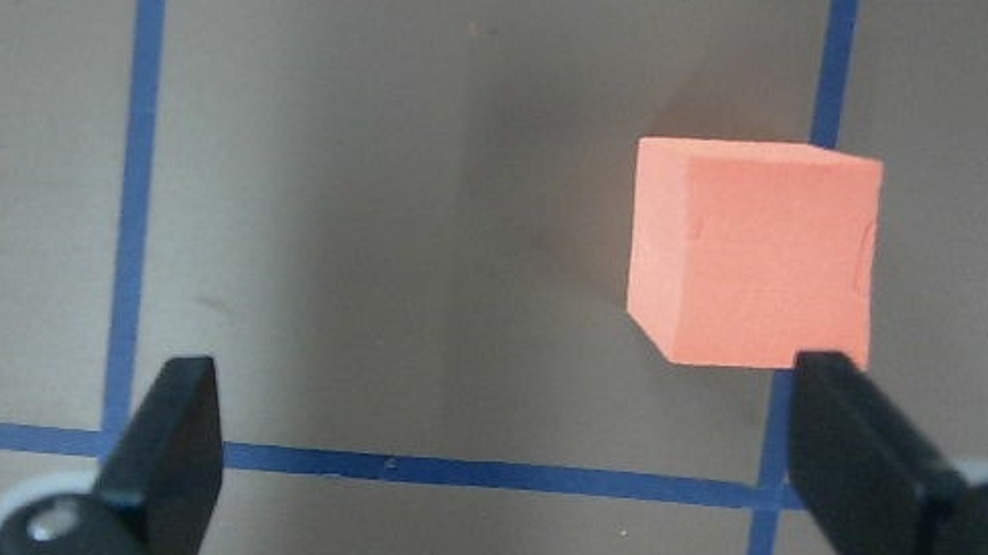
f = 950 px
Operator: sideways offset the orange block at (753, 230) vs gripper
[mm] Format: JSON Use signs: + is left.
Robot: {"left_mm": -80}
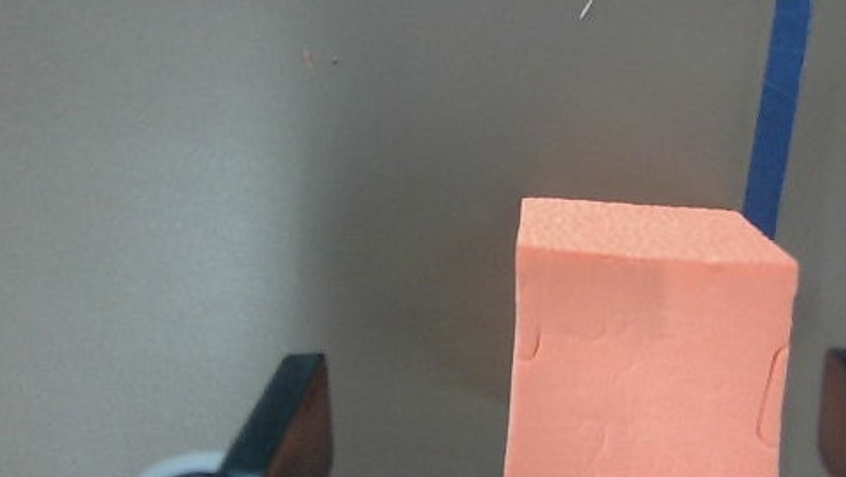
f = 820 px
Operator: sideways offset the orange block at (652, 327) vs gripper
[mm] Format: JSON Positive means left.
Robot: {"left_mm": -17}
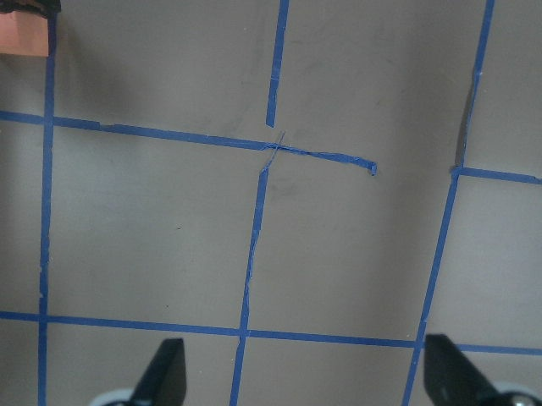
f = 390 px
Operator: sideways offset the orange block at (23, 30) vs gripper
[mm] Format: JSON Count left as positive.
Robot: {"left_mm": 250}
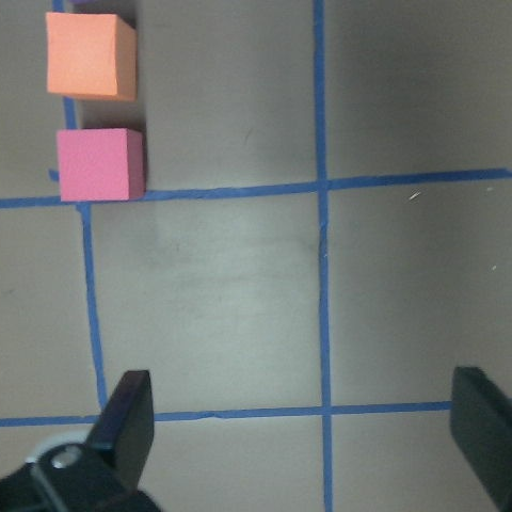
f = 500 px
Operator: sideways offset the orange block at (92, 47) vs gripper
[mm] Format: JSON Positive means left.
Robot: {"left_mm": 159}
